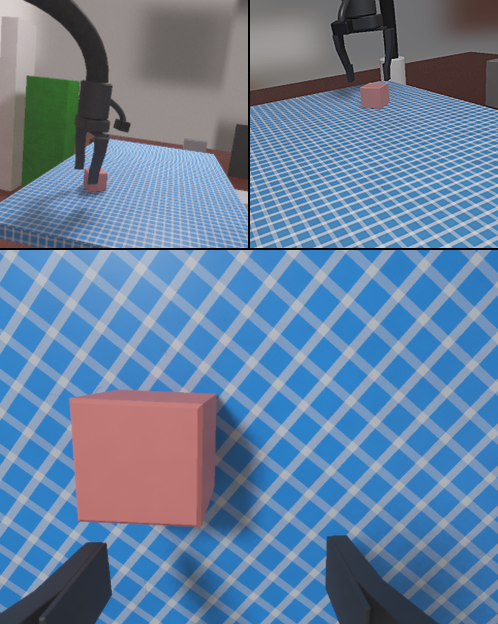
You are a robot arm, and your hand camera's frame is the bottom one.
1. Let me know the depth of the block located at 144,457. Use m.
around 0.11 m
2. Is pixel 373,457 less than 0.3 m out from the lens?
yes
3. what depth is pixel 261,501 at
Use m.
around 0.16 m
